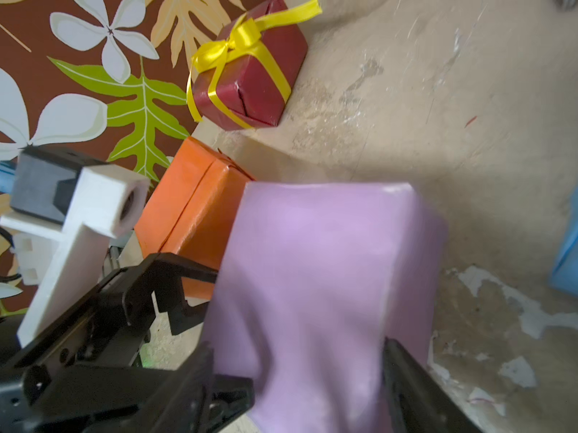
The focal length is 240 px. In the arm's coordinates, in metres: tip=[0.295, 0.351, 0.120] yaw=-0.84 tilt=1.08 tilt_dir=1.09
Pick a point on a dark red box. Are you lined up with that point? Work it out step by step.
Dark red box: pixel (246, 87)
Going straight down, the gripper lands at: (328, 355)
Gap right in the picture: about -0.094 m
Gap up in the picture: about 0.263 m
Picture right, in the arm's axes = (cos(yaw), sin(yaw)) = (cos(-0.84), sin(-0.84)) = (0.667, -0.745)
Picture up, in the arm's axes = (-sin(yaw), cos(yaw)) = (0.745, 0.667)
Move = gap right * picture right + gap up * picture up = -0.094 * (0.667, -0.745) + 0.263 * (0.745, 0.667) = (0.133, 0.245) m
New position = tip + move = (0.295, 0.351) + (0.133, 0.245) = (0.428, 0.596) m
Length of the move = sqrt(0.133^2 + 0.245^2) = 0.279 m
Lined up (within 0.02 m)? 0.279 >= 0.02, so no
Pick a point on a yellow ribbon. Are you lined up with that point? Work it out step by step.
Yellow ribbon: pixel (215, 53)
Going straight down, the gripper lands at: (328, 355)
Gap right in the picture: about -0.142 m
Gap up in the picture: about 0.343 m
Picture right, in the arm's axes = (cos(yaw), sin(yaw)) = (cos(-0.84), sin(-0.84)) = (0.667, -0.745)
Picture up, in the arm's axes = (-sin(yaw), cos(yaw)) = (0.745, 0.667)
Move = gap right * picture right + gap up * picture up = -0.142 * (0.667, -0.745) + 0.343 * (0.745, 0.667) = (0.161, 0.335) m
New position = tip + move = (0.295, 0.351) + (0.161, 0.335) = (0.456, 0.686) m
Length of the move = sqrt(0.161^2 + 0.335^2) = 0.372 m
Lined up (within 0.02 m)? 0.372 >= 0.02, so no
